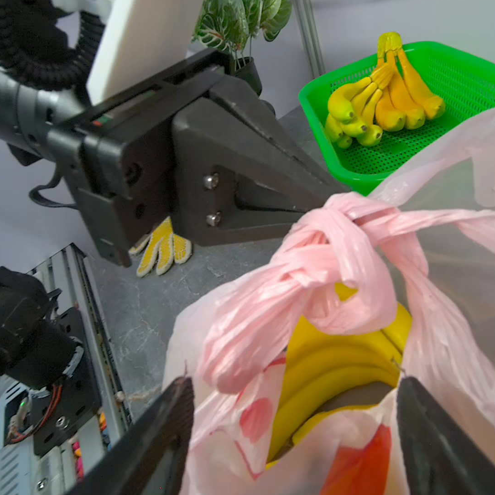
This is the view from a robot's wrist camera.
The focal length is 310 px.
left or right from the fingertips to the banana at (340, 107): right
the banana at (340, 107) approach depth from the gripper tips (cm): 43.7
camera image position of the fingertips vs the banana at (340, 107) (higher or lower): lower
